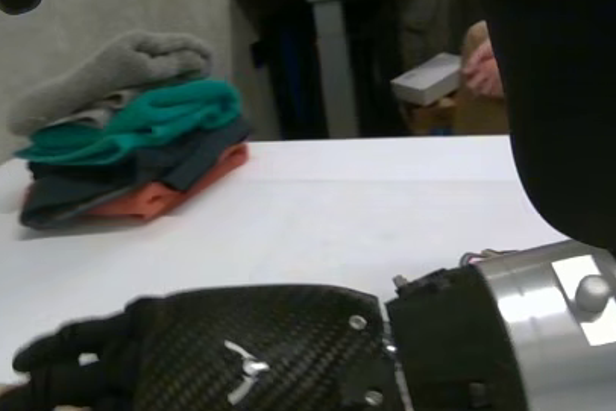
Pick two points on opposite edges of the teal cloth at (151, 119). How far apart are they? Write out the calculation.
True span ≈ 24.6 cm
Opposite edges: (30, 160), (236, 92)
Apparent span = √((236 − 30)² + (160 − 92)²) = 217 px
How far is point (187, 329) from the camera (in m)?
0.225
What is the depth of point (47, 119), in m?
0.650
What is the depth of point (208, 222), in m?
0.620
